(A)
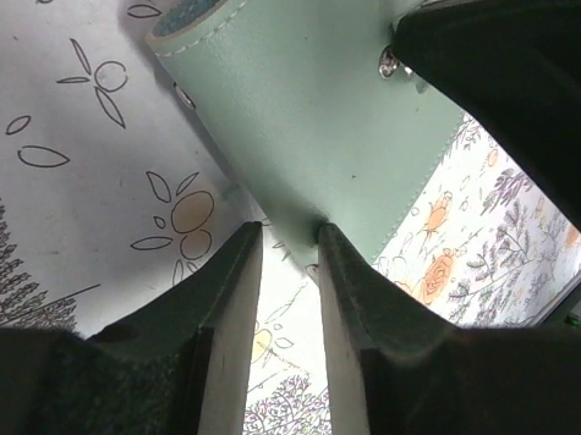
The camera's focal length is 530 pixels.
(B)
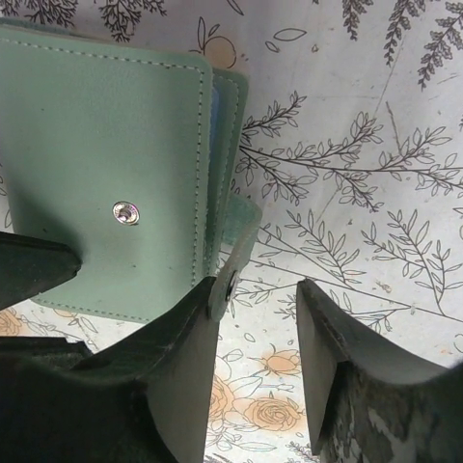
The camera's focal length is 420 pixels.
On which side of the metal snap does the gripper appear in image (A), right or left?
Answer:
left
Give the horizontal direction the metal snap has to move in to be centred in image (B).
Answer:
right
